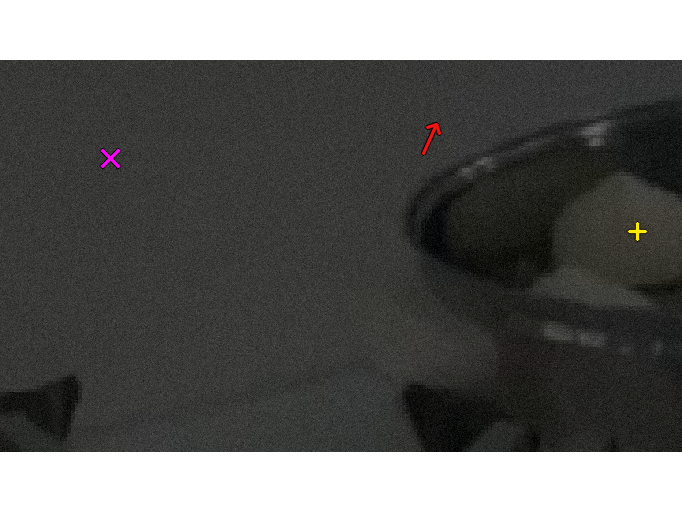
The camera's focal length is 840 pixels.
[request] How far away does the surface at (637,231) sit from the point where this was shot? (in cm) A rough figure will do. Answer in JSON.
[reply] {"estimate_cm": 47}
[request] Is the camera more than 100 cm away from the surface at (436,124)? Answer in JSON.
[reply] {"estimate": false}
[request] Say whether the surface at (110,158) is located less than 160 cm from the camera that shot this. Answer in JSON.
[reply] {"estimate": true}
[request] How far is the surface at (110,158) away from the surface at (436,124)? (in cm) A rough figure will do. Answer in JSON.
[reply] {"estimate_cm": 27}
